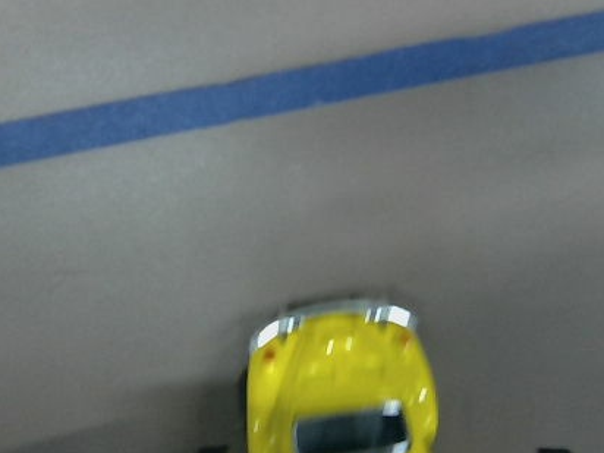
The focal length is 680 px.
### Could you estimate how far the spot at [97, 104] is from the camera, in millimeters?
168 mm

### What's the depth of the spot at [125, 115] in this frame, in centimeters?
16.9 cm

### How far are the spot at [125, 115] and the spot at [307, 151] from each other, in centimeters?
4.6 cm

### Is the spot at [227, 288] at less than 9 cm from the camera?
No

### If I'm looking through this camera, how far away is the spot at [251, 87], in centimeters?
17.1 cm

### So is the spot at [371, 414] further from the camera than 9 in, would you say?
No

